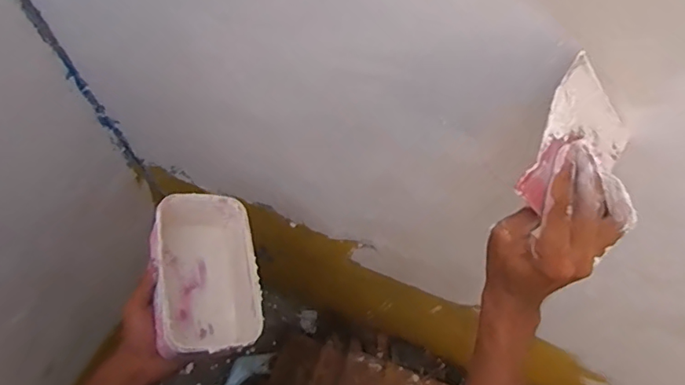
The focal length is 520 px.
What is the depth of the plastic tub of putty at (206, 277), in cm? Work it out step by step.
Edge pixels: (201, 194), (211, 354)
True size ≈ 19.4 cm
Size in the image = √((211 - 201)² + (354 - 194)²) = 160 px
Distance = focal length · true size / size in the image = 520 · 19.4 / 160 = 63.0 cm
